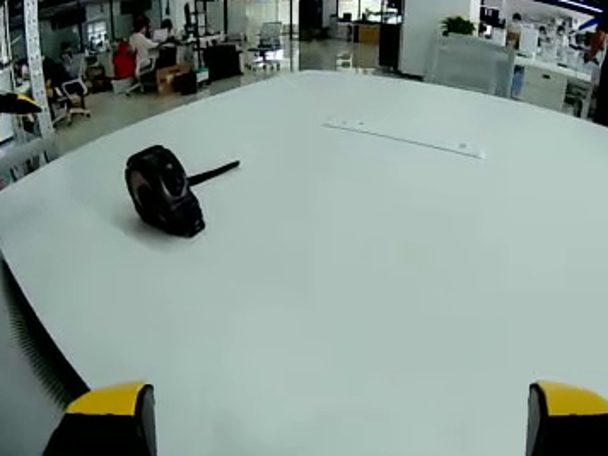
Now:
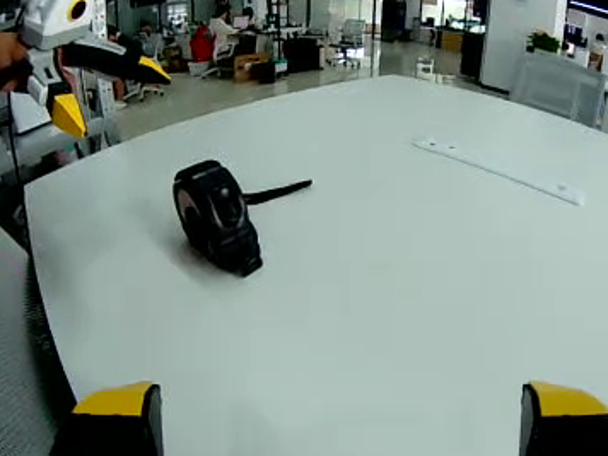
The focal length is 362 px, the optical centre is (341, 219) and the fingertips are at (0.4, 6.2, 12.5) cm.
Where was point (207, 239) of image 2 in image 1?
[157, 211]
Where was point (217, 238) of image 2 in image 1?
[167, 206]
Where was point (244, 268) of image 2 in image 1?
[190, 230]
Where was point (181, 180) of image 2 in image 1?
[133, 163]
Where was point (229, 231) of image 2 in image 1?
[176, 199]
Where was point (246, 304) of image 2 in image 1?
[196, 257]
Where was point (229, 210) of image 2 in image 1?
[175, 181]
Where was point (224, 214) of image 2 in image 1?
[171, 185]
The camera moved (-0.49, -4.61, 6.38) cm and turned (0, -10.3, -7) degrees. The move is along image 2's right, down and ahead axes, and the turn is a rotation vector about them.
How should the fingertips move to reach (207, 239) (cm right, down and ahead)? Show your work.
Match in image 1: (157, 211)
Lens distortion: too large to triangulate
Depth ≈ 30.2 cm
Right of the camera ≈ -11.8 cm
Down from the camera ≈ 1.8 cm
From the fingertips = (right, down, depth) − fingertips = (-11.8, 1.8, 30.2) − (0.4, 6.2, 12.5) = (-12.2, -4.4, 17.7) cm
Would the fingertips close on that exact spot? no
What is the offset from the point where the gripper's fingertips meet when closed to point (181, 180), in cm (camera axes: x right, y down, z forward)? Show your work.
Match in image 1: (133, 163)
Lens distortion: too large to triangulate
Depth ≈ 30.2 cm
Right of the camera ≈ -14.4 cm
Down from the camera ≈ -3.5 cm
From the fingertips = (right, down, depth) − fingertips = (-14.4, -3.5, 30.2) − (0.4, 6.2, 12.5) = (-14.8, -9.7, 17.7) cm
Would the fingertips close on that exact spot? no
